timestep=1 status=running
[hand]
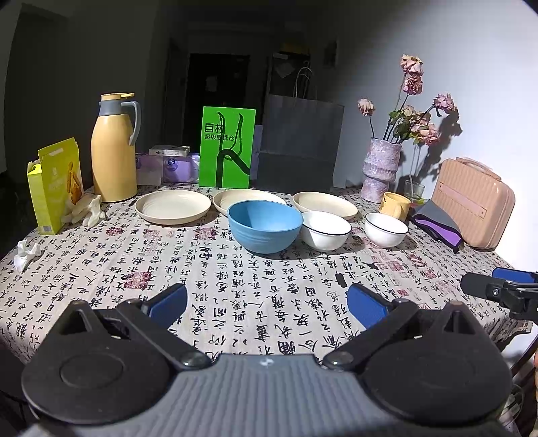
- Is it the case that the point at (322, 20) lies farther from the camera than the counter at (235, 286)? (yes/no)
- yes
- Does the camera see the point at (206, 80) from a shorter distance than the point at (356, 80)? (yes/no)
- no
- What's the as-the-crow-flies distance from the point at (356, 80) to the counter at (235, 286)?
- 2.07m
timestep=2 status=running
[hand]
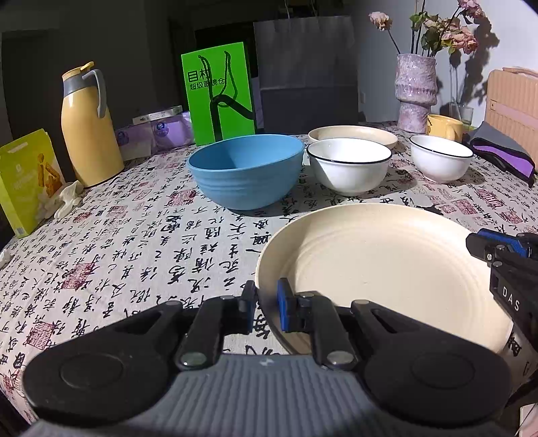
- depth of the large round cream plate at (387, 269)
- 0.20m
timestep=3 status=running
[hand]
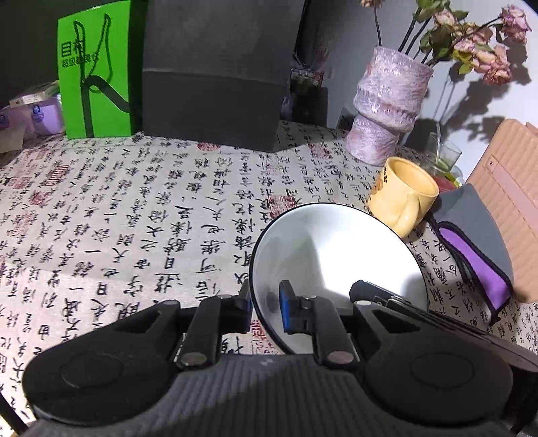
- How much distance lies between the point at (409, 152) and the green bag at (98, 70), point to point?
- 0.78m
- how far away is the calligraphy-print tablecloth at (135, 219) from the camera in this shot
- 0.29m
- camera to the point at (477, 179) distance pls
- 0.39m
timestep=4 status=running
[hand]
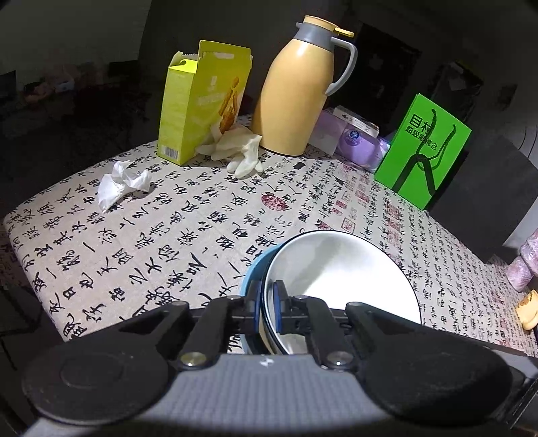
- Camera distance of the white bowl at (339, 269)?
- 0.19m
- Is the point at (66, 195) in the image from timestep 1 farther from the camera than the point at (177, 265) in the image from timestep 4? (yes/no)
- yes
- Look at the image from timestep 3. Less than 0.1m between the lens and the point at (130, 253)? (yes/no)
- no
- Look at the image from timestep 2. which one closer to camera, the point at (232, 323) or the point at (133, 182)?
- the point at (232, 323)
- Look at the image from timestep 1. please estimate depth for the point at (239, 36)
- 3.82m
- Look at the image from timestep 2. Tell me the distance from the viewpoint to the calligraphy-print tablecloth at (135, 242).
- 0.29m
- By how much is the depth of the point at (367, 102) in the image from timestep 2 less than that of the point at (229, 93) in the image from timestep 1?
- 2.63m
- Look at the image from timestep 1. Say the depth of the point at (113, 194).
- 0.64m
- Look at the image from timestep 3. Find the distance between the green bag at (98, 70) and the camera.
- 0.32m
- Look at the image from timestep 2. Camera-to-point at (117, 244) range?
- 0.29m
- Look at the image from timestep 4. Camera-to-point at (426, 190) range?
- 0.59m
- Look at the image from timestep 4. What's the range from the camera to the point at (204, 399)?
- 0.05m
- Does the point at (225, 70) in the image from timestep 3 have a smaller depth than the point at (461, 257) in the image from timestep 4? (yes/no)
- yes
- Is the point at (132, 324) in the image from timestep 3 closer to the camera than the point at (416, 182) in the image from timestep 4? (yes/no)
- yes
